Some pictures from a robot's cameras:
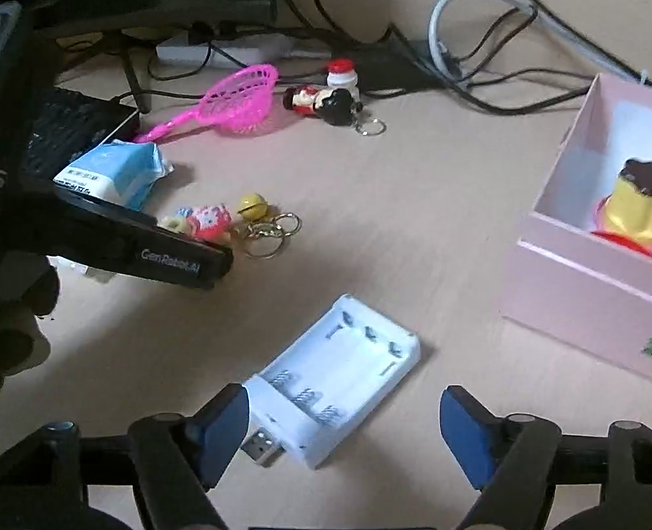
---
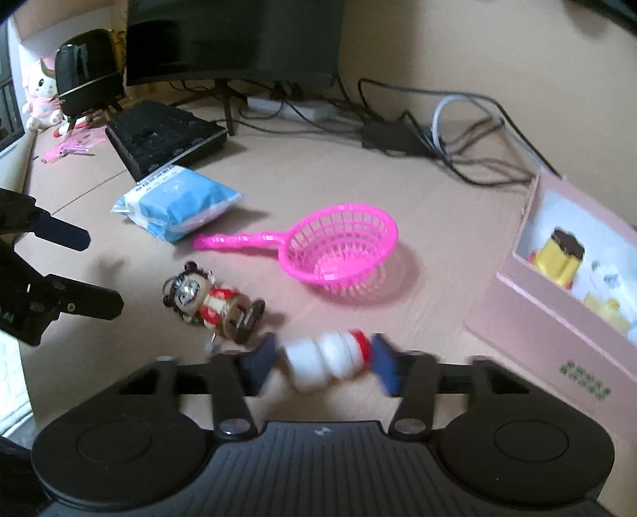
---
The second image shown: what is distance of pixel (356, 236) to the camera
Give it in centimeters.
19.8 centimeters
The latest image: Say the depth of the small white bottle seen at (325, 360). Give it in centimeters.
14.1 centimeters
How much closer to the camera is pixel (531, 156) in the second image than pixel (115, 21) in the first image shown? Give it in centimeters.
15.1 centimeters
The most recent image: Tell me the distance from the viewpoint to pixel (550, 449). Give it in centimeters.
4.2 centimeters
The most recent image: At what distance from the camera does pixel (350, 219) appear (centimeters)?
19.8 centimeters
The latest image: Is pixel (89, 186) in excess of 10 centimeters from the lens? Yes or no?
Yes
